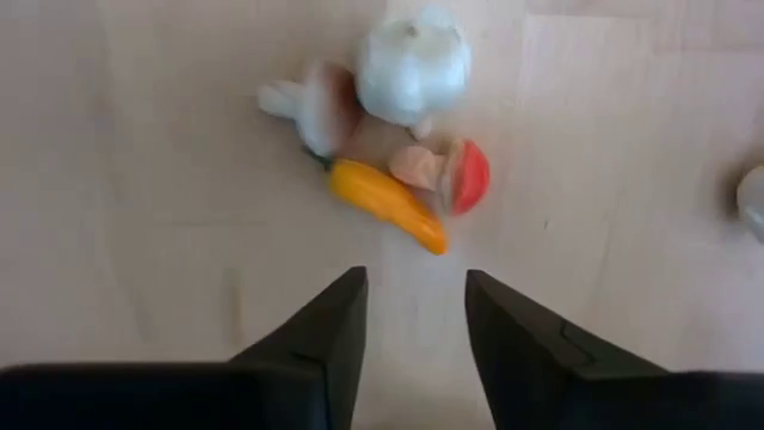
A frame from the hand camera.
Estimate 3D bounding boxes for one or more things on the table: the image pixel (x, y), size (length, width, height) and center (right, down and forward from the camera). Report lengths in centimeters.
1. white garlic bulb: [410, 71], [3.1, 2.7, 3.2], [0.8, -4.3, 11.6] cm
2. red mushroom: [460, 177], [3.1, 2.2, 2.1], [2.0, -1.7, 13.1] cm

